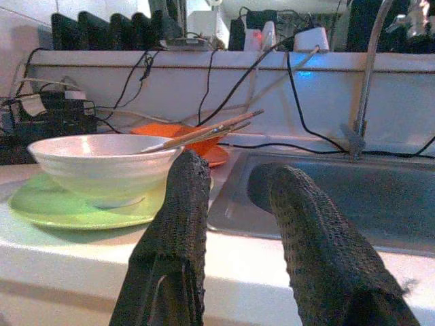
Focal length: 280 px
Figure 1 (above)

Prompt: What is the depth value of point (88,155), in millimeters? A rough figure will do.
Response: 342 mm

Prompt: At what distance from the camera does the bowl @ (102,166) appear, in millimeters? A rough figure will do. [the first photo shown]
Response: 242 mm

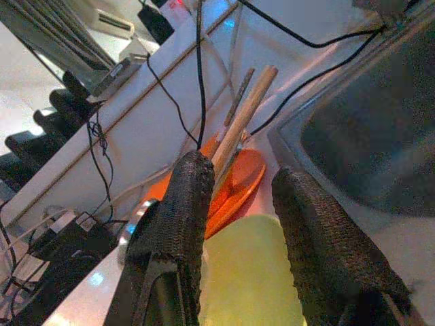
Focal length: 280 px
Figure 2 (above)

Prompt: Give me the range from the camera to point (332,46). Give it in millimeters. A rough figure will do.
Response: 444 mm

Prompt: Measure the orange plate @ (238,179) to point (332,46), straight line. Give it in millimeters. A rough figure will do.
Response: 283 mm

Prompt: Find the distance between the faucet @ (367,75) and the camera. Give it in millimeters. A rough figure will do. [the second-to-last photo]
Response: 559 mm

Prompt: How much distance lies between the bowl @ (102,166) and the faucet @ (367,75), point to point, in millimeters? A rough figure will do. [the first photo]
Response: 551 mm

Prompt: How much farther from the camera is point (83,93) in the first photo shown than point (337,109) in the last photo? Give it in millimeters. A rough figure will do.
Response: 284 mm

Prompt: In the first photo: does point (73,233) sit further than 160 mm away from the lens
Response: yes

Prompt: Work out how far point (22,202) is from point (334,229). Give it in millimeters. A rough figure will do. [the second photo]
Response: 714 mm

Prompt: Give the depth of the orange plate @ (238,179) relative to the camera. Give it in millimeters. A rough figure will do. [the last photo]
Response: 354 mm

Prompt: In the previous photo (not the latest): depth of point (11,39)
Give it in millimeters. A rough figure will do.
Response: 687 mm

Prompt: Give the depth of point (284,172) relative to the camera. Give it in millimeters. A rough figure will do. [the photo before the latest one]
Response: 92 mm

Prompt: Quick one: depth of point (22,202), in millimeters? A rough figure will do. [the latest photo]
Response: 601 mm

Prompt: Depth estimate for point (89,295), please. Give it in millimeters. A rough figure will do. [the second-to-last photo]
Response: 216 mm

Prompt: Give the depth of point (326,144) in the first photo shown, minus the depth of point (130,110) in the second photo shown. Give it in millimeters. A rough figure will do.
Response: 127 mm

